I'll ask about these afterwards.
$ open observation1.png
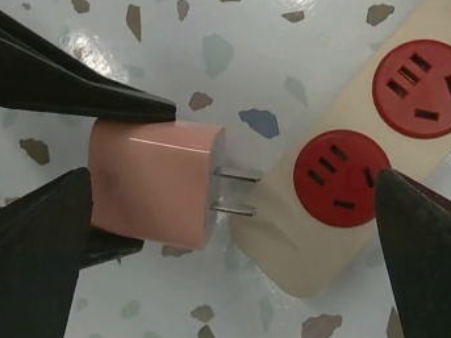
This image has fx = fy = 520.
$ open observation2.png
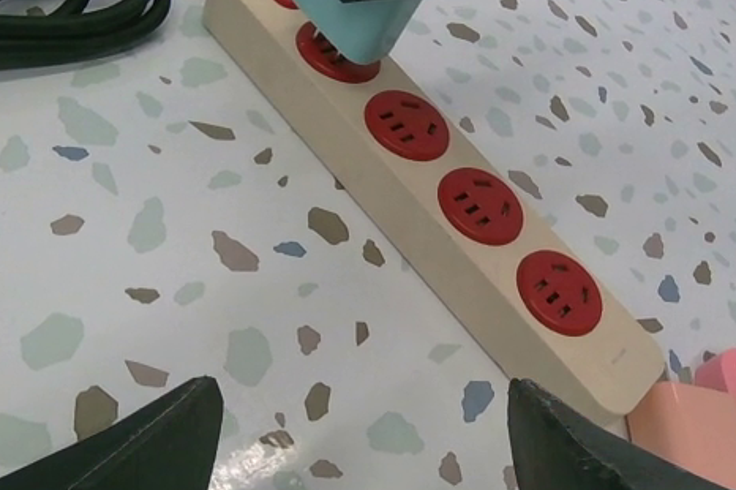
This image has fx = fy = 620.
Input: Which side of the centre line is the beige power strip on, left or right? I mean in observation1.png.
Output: right
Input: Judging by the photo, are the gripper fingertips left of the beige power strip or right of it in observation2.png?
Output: left
